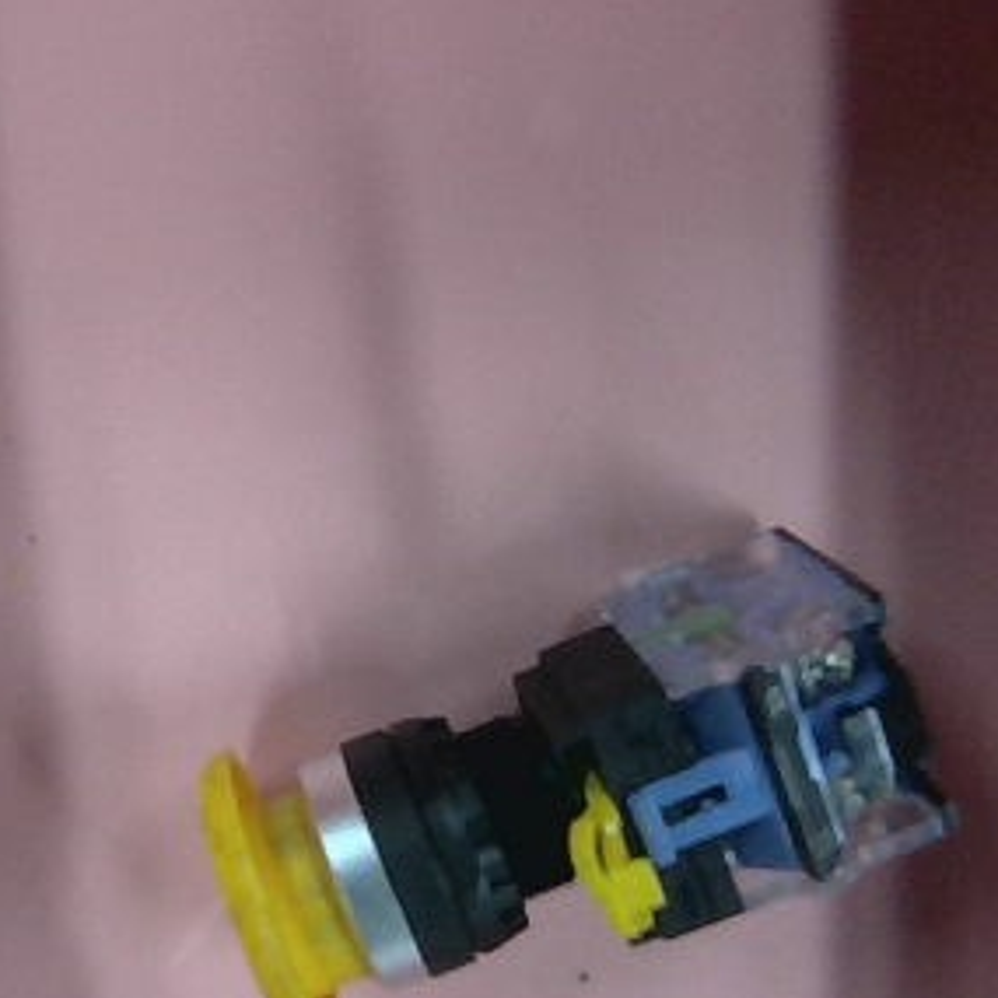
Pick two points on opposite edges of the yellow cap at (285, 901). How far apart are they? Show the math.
Real span ≈ 1.2 cm
Opposite edges: (237, 920), (335, 883)
Span in pixels = √((335 - 237)² + (920 - 883)²) = 105 px
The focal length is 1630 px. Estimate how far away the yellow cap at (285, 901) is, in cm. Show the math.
Distance = focal length · real span / span in pixels = 1630 · 1.2 / 105 = 18.6 cm
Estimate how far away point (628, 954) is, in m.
0.218
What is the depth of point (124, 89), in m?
0.187
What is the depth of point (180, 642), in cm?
20.5
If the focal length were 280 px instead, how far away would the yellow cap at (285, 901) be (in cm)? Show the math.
Distance = focal length · real span / span in pixels = 280 · 1.2 / 105 = 3.2 cm
